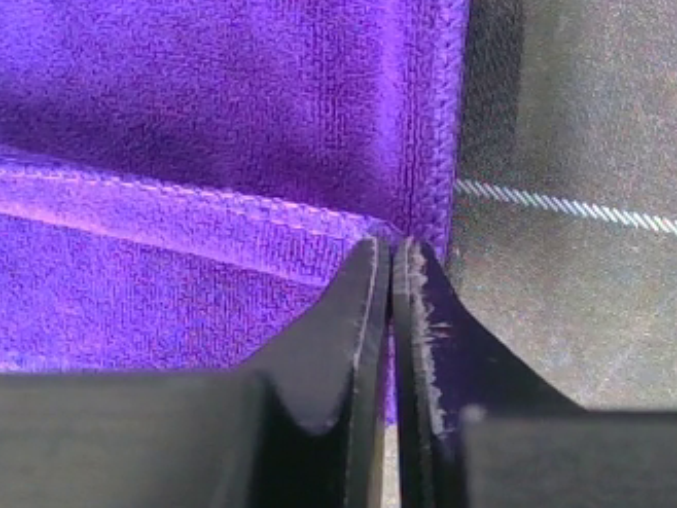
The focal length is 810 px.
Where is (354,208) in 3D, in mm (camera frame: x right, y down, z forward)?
(4, -10, 174)

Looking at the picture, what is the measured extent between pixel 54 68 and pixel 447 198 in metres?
0.10

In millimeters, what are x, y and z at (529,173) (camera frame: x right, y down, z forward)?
(39, -16, 163)

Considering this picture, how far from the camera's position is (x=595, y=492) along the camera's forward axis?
1.27 inches

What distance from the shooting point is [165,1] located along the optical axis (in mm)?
172

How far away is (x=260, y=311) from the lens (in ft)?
0.62

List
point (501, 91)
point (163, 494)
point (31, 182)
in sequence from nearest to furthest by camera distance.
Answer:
1. point (163, 494)
2. point (501, 91)
3. point (31, 182)

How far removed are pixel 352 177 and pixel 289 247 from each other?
0.02m

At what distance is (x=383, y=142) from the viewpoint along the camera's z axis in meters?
0.17

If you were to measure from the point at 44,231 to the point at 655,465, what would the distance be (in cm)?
18.8

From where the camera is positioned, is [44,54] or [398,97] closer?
[398,97]

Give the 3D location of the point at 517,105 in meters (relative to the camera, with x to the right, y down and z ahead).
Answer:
(0.036, -0.030, 0.159)

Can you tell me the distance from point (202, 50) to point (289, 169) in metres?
0.03

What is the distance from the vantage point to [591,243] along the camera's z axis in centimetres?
16.3

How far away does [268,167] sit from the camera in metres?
0.18

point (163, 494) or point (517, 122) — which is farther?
point (517, 122)

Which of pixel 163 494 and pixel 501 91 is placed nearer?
pixel 163 494

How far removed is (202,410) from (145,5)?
0.15 m

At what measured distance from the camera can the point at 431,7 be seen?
0.15 meters

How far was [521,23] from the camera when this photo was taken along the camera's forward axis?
0.15m

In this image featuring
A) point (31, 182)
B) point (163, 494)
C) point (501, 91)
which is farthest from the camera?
point (31, 182)

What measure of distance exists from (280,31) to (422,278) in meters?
0.07

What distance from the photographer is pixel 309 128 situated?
0.17 metres
